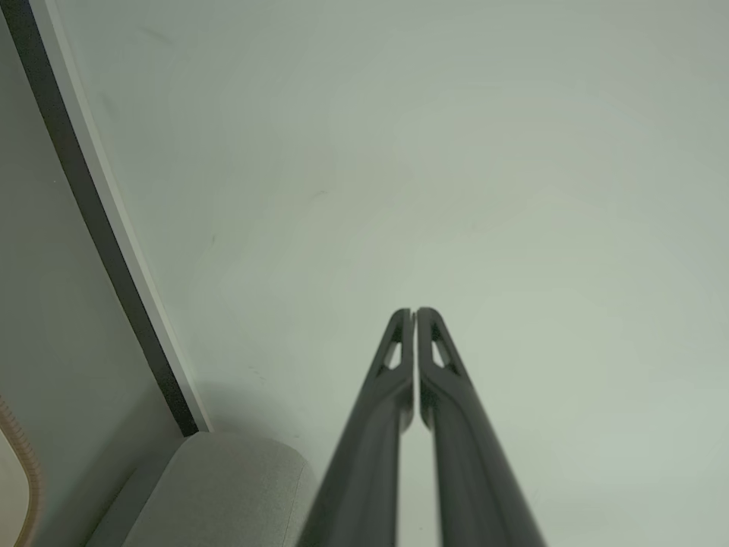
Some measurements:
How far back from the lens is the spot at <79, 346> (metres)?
Around 0.616 m
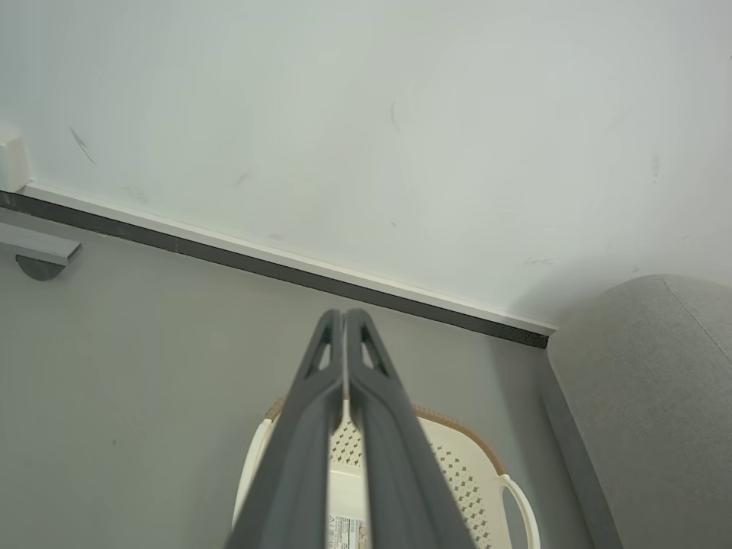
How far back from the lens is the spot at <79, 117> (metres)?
Around 0.563 m
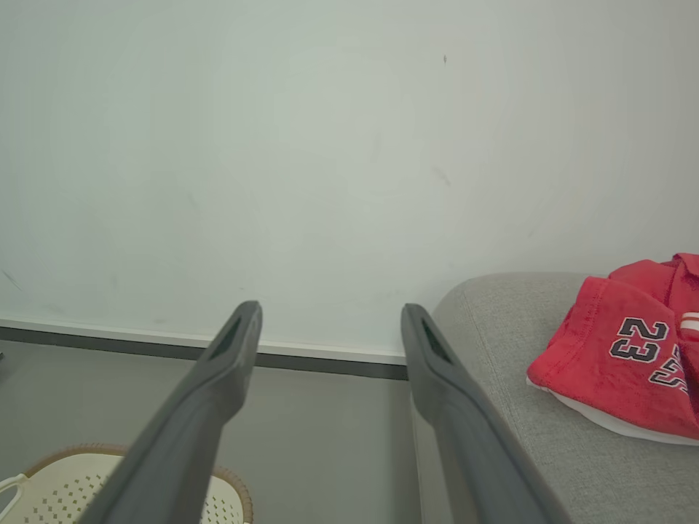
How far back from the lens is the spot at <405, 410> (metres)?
Around 0.689 m
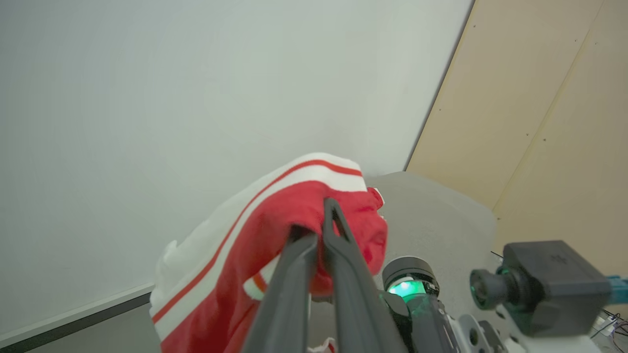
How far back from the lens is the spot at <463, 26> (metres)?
Around 1.322 m
